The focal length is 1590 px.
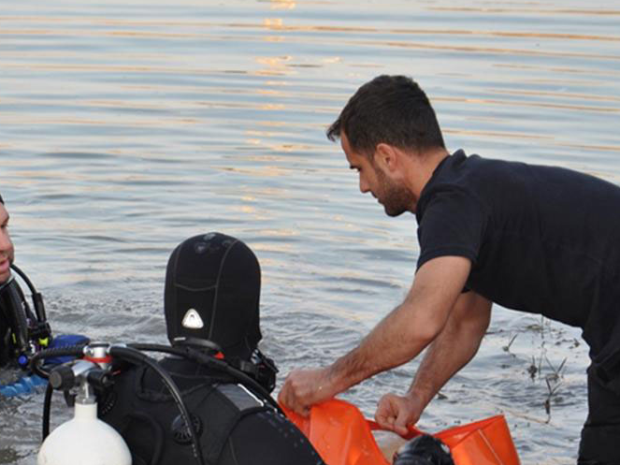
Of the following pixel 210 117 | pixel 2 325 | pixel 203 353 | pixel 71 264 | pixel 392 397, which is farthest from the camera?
pixel 210 117

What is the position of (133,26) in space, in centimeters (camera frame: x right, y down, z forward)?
(-187, -217, 1675)

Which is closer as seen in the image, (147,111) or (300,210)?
(300,210)

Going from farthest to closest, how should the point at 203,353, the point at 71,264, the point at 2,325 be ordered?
1. the point at 71,264
2. the point at 2,325
3. the point at 203,353

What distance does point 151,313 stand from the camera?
329 inches

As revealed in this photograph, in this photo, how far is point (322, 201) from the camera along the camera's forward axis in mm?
10808

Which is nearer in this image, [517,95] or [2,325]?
[2,325]

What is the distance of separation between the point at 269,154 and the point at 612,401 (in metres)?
6.17

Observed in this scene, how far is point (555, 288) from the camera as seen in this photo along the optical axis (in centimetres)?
552

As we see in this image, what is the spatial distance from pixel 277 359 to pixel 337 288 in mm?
1247

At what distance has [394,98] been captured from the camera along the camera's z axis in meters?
5.33

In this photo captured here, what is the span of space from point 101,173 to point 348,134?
20.3ft

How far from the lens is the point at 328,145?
40.4 feet

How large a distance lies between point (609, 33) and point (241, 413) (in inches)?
494

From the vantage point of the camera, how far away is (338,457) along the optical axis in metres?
5.34

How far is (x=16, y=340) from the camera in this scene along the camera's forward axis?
24.4 feet

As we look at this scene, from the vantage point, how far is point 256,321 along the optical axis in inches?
196

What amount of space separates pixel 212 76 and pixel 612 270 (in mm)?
9430

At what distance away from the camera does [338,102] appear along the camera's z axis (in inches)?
526

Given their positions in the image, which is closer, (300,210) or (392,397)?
(392,397)

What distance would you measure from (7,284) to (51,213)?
3.21 meters

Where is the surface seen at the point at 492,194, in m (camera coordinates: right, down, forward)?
(0.61, -0.13, 5.35)

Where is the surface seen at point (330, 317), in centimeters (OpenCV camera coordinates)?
(11, 45, 841)
